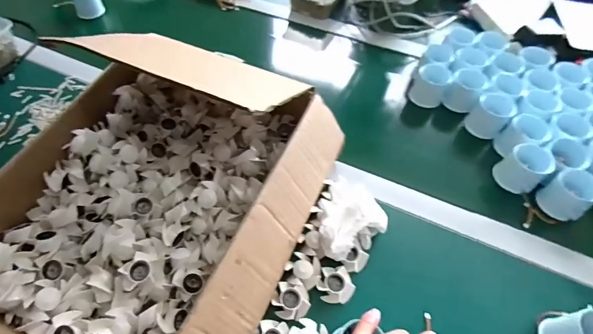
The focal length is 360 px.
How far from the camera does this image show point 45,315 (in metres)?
0.349

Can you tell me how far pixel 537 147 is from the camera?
55.8cm

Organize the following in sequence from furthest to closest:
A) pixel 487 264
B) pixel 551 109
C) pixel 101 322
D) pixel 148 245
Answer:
pixel 551 109 → pixel 487 264 → pixel 148 245 → pixel 101 322

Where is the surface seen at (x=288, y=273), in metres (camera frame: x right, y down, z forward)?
(-0.012, 0.134, 0.450)

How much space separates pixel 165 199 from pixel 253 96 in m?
0.213

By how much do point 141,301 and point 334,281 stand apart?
0.756ft

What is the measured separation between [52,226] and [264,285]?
26.3 cm

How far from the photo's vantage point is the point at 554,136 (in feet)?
1.869

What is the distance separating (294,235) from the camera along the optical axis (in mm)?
424

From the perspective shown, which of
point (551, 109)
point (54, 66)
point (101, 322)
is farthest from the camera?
point (54, 66)

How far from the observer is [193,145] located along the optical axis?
48.4cm

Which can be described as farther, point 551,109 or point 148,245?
point 551,109

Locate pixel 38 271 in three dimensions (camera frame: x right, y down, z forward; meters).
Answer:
(-0.292, 0.118, 0.374)

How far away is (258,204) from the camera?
37.9 cm

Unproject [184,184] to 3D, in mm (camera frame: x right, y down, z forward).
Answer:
(-152, 23, 465)

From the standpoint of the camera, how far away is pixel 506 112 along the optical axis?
609 mm

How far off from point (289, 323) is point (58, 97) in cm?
55.0

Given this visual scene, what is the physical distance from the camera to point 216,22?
112.5 centimetres

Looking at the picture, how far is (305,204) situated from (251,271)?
114mm

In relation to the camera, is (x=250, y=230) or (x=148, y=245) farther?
(x=148, y=245)

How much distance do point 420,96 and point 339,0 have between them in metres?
0.271

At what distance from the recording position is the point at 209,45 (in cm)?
114.6

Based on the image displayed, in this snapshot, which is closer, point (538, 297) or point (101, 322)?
point (101, 322)
